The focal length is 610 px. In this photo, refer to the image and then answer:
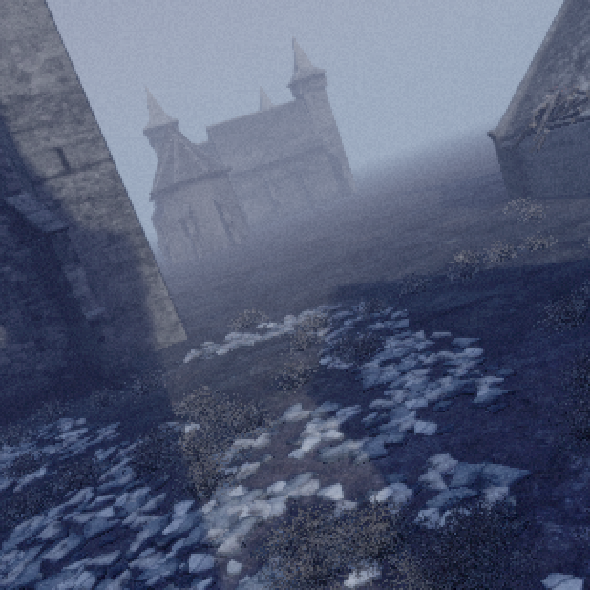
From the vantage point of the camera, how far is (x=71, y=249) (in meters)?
18.2

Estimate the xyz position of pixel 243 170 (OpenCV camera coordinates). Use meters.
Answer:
(-5.72, -14.76, 76.42)

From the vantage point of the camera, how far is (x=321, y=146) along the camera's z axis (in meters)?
77.9

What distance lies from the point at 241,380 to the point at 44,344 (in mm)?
7586

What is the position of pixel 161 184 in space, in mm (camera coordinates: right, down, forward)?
(-12575, -10567, 62483)

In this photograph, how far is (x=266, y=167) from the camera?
77.3 m

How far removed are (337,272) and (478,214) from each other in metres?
7.37

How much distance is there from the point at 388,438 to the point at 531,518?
120 inches

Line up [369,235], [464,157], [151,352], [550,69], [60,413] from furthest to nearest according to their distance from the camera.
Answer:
[464,157] → [369,235] → [550,69] → [151,352] → [60,413]

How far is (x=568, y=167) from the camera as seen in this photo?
23716 millimetres

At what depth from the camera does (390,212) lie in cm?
4138

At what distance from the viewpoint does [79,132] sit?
2116 cm

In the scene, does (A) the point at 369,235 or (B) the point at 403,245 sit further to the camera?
(A) the point at 369,235

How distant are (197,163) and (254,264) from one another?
26.1m

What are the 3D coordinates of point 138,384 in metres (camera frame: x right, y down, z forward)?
(-4.08, 2.45, 16.81)

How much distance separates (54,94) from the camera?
20911 mm

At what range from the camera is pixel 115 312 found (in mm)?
21989

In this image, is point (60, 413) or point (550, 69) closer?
point (60, 413)

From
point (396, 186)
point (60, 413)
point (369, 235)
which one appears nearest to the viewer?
point (60, 413)

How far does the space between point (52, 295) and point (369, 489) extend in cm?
1406

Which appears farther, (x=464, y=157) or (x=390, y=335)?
(x=464, y=157)

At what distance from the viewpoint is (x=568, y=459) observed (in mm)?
6801

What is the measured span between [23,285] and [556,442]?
53.9 ft
